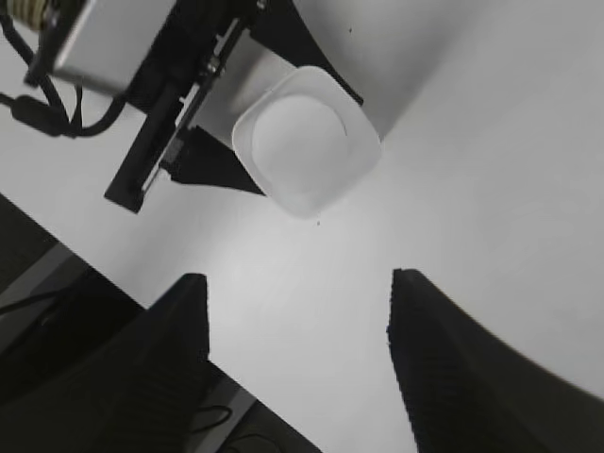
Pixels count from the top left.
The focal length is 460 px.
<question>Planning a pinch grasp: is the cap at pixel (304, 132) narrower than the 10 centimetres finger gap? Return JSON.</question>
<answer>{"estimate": true}</answer>
